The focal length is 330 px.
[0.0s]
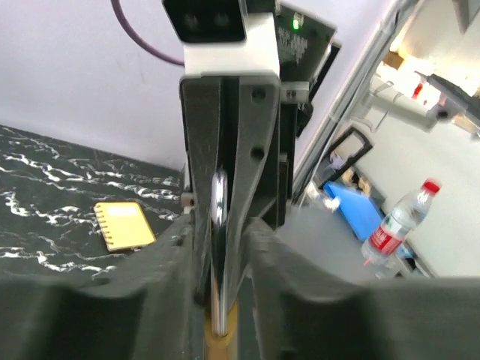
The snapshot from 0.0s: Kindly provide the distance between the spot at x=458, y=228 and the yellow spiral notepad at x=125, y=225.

93.9 inches or so.

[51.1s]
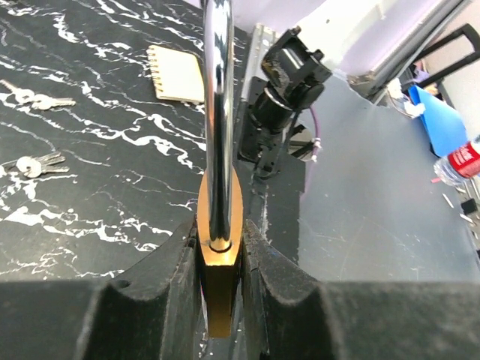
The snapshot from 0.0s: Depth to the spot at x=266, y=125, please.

Looks like 7.1 inches.

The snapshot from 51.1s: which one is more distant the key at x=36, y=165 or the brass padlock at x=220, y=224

The key is deeper.

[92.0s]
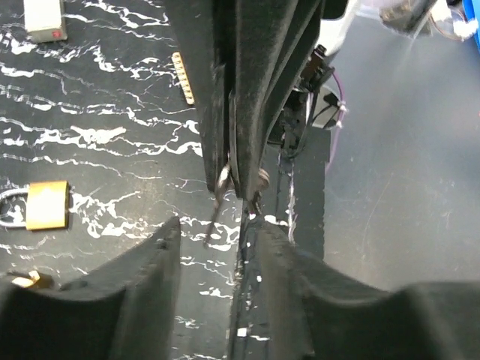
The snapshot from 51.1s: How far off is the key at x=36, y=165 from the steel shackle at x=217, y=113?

Looks like 13.1 inches.

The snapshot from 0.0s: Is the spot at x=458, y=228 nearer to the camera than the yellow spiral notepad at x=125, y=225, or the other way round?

The nearer one is the yellow spiral notepad at x=125, y=225.

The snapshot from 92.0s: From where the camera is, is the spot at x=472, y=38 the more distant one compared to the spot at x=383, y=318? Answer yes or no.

Yes

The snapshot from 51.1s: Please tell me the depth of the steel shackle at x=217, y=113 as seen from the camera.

3.1 inches from the camera.

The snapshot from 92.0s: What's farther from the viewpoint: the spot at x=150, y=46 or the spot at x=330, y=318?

That's the spot at x=150, y=46.

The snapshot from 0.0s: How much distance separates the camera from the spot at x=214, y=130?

Roughly 7.2 inches.

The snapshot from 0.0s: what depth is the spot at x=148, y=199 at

The camera is 25.7 inches from the spot at x=148, y=199.

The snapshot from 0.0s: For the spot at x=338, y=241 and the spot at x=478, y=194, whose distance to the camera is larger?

the spot at x=478, y=194

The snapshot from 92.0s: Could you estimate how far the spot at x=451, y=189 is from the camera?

Looks like 22.8 inches.

